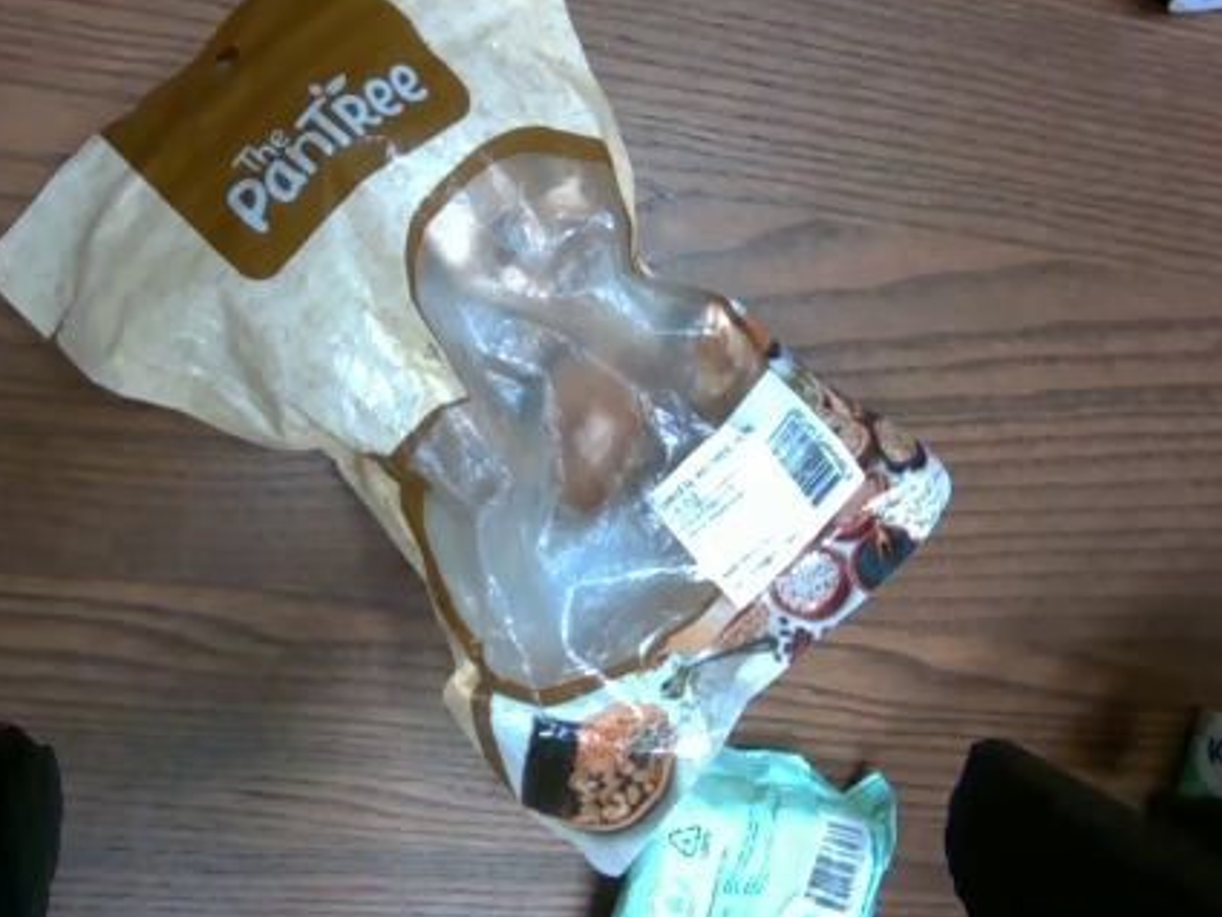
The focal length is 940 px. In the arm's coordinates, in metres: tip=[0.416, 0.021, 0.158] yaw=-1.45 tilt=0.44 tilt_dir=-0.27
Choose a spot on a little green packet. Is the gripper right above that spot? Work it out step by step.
Little green packet: pixel (765, 860)
Where the gripper would land: (386, 542)
Offset right in the picture ~ 0.103 m
Offset up in the picture ~ -0.087 m
Picture right, in the arm's axes = (cos(yaw), sin(yaw)) = (cos(-1.45), sin(-1.45)) = (0.121, -0.993)
Picture up, in the arm's axes = (-sin(yaw), cos(yaw)) = (0.993, 0.121)
Move = offset right * picture right + offset up * picture up = 0.103 * (0.121, -0.993) + (-0.087) * (0.993, 0.121) = (-0.074, -0.113) m
Target = tip + move = (0.416, 0.021) + (-0.074, -0.113) = (0.342, -0.092) m
Length of the move = sqrt((-0.074)**2 + (-0.113)**2) = 0.135 m
Lined up (within 0.02 m)? 0.135 >= 0.02, so no
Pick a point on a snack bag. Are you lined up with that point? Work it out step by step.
Snack bag: pixel (315, 258)
Where the gripper would land: (386, 542)
Offset right in the picture ~ -0.019 m
Offset up in the picture ~ 0.069 m
Picture right, in the arm's axes = (cos(yaw), sin(yaw)) = (cos(-1.45), sin(-1.45)) = (0.121, -0.993)
Picture up, in the arm's axes = (-sin(yaw), cos(yaw)) = (0.993, 0.121)
Move = offset right * picture right + offset up * picture up = -0.019 * (0.121, -0.993) + 0.069 * (0.993, 0.121) = (0.066, 0.027) m
Target = tip + move = (0.416, 0.021) + (0.066, 0.027) = (0.482, 0.048) m
Length of the move = sqrt(0.066**2 + 0.027**2) = 0.071 m
Lined up (within 0.02 m)? 0.071 >= 0.02, so no
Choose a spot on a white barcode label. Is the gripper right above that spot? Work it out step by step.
White barcode label: pixel (834, 883)
Where the gripper would land: (386, 542)
Offset right in the picture ~ 0.124 m
Offset up in the picture ~ -0.096 m
Picture right, in the arm's axes = (cos(yaw), sin(yaw)) = (cos(-1.45), sin(-1.45)) = (0.121, -0.993)
Picture up, in the arm's axes = (-sin(yaw), cos(yaw)) = (0.993, 0.121)
Move = offset right * picture right + offset up * picture up = 0.124 * (0.121, -0.993) + (-0.096) * (0.993, 0.121) = (-0.080, -0.135) m
Target = tip + move = (0.416, 0.021) + (-0.080, -0.135) = (0.336, -0.114) m
Length of the move = sqrt((-0.080)**2 + (-0.135)**2) = 0.157 m
Lined up (within 0.02 m)? 0.157 >= 0.02, so no
